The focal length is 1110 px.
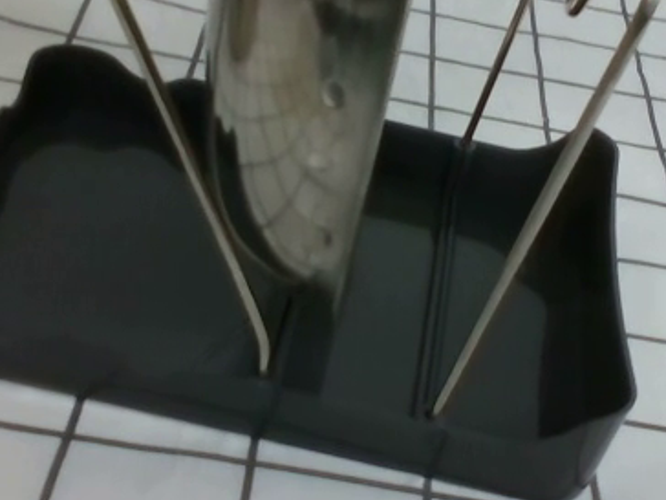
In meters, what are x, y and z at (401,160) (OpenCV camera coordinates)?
(0.026, -0.034, 0.420)

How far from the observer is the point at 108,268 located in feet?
1.17

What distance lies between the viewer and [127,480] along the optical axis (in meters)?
0.29

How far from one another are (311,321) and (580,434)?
97mm

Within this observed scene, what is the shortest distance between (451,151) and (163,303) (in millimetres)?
132

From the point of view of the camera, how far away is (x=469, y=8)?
0.54 m

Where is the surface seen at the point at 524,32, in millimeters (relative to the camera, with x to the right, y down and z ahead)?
(91, -104, 534)

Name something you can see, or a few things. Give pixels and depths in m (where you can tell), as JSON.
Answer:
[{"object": "small dark grey rack", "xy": [64, 237], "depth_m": 0.363}, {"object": "shiny stainless-steel pot lid", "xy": [310, 61]}]

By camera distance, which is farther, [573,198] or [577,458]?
[573,198]

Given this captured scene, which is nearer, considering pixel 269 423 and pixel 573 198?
pixel 269 423

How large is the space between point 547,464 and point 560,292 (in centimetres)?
9.6

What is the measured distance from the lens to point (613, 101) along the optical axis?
0.50 metres

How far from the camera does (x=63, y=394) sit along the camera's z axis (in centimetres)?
31.2

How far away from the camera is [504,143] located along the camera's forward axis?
18.07 inches

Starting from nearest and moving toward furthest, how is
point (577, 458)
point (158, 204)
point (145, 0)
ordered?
point (577, 458)
point (158, 204)
point (145, 0)

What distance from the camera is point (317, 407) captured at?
302mm

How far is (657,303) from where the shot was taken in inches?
15.63
